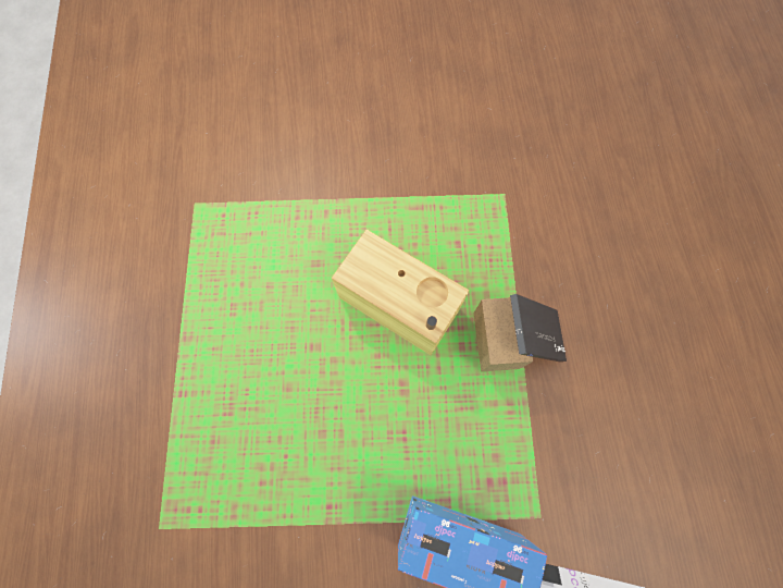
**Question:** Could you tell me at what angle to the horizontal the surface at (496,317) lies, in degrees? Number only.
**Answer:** 0

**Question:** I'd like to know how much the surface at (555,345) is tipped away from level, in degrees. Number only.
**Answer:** 50

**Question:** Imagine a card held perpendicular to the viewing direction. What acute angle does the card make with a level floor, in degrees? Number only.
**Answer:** 17

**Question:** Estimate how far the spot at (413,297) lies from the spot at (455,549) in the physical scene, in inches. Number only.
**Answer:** 9.1

